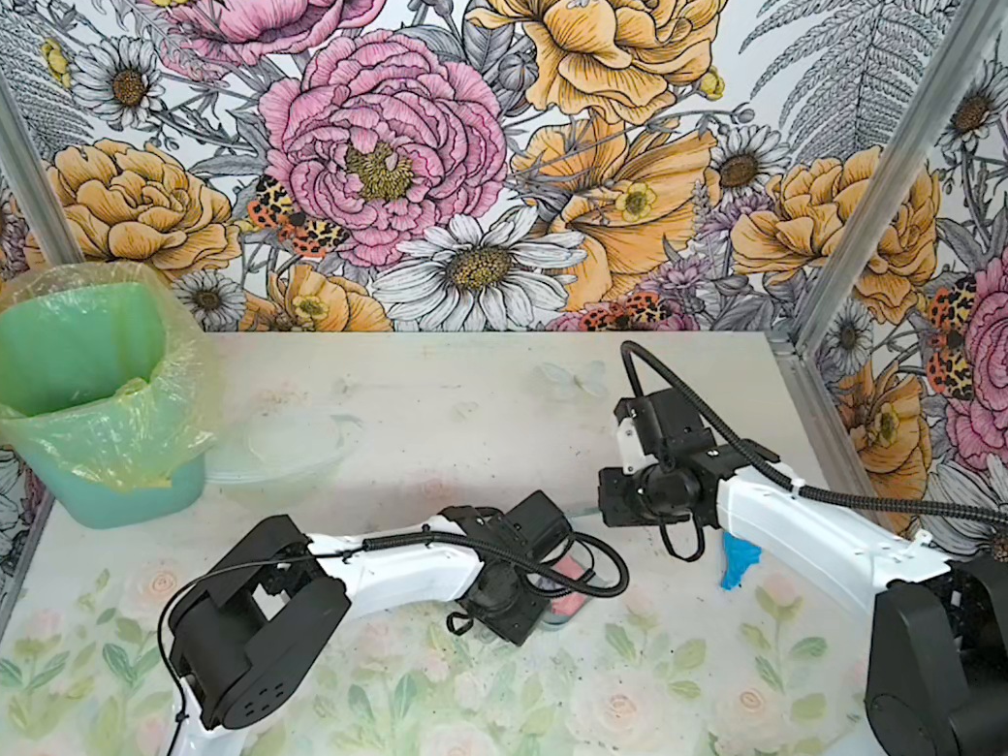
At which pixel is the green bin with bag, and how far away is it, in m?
(104, 376), 1.000 m
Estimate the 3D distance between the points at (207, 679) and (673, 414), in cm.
48.6
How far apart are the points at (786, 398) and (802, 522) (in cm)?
66.9
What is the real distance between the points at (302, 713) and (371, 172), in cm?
70.8
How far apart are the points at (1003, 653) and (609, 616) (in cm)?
49.4
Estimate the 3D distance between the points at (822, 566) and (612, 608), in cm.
41.1
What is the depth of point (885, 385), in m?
1.08
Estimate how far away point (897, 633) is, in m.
0.47
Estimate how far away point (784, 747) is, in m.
0.83
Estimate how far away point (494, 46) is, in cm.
90.8
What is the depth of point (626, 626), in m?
0.92
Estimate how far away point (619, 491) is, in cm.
83.2
